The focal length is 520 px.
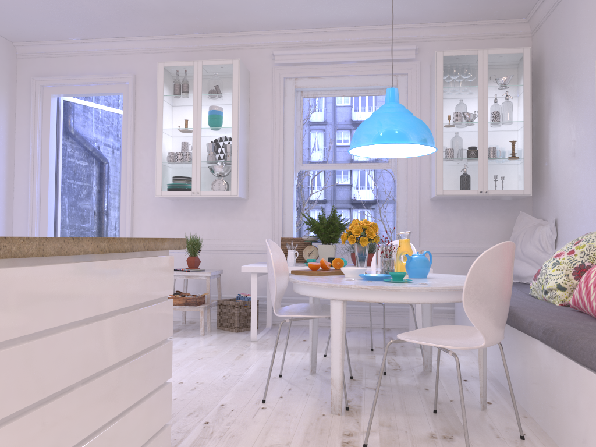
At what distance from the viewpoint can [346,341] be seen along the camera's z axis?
310 centimetres

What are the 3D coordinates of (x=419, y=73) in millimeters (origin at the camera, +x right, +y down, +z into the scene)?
(1180, -1463, 5019)

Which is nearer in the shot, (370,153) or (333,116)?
(370,153)

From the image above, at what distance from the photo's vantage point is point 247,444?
2.11 meters

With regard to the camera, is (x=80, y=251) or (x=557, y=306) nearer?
(x=80, y=251)

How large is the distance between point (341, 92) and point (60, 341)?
4462mm

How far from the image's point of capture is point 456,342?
211 cm

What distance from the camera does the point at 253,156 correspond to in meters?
5.24

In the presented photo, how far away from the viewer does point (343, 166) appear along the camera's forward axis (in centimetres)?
524

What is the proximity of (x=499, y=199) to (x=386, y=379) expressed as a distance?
8.23 ft

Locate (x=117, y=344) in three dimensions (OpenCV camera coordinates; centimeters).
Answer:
(-53, 36, 151)

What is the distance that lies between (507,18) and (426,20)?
0.75 meters

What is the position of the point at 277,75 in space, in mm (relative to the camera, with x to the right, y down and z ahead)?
(-209, -1499, 5223)

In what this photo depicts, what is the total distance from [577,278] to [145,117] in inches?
168

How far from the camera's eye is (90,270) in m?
1.37

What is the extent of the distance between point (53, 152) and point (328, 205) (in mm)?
4267

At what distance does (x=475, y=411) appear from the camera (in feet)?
8.37

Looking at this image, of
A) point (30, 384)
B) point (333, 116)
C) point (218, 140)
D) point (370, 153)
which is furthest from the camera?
point (333, 116)

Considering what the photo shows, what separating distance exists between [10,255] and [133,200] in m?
4.49

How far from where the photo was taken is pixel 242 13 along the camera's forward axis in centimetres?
478

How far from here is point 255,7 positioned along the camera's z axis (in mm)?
4672

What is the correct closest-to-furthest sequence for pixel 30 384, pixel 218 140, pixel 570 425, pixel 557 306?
pixel 30 384
pixel 570 425
pixel 557 306
pixel 218 140

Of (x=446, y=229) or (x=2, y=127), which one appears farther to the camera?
(x=2, y=127)
